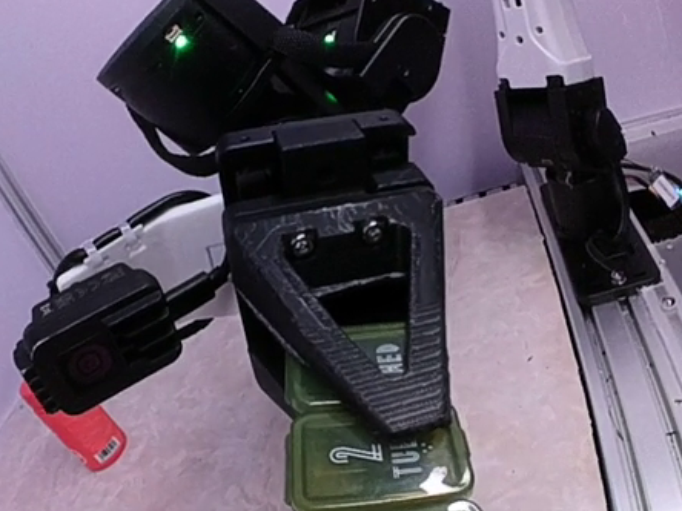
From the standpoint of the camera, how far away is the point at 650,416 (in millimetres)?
280

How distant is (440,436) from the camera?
11.6 centimetres

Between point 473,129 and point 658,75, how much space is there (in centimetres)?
24.7

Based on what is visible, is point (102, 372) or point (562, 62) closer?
point (102, 372)

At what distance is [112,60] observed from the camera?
0.676ft

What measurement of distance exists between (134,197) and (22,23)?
315 mm

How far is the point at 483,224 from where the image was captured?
0.543 m

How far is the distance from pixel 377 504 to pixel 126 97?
0.190 m

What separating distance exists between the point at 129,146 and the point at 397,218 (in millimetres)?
663

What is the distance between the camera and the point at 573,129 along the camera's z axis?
0.360 m

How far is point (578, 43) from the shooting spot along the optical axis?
0.351m

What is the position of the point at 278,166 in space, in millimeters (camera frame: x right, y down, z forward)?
(-19, -27, 162)

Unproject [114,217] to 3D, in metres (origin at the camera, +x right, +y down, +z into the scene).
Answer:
(-0.350, -0.062, 0.790)

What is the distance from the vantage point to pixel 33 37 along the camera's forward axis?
0.644 meters

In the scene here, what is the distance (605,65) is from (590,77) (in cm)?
25.9

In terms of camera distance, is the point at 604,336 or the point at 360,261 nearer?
the point at 360,261

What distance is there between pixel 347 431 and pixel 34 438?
0.600 metres

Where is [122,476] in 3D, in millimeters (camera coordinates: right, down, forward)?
(-200, 199, 439)

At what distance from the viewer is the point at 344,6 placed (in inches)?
10.07

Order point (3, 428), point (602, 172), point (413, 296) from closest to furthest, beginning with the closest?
point (413, 296)
point (602, 172)
point (3, 428)

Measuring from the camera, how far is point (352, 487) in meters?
0.109

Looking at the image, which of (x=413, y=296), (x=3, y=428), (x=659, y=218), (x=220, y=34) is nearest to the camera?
(x=413, y=296)

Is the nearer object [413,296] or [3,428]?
[413,296]
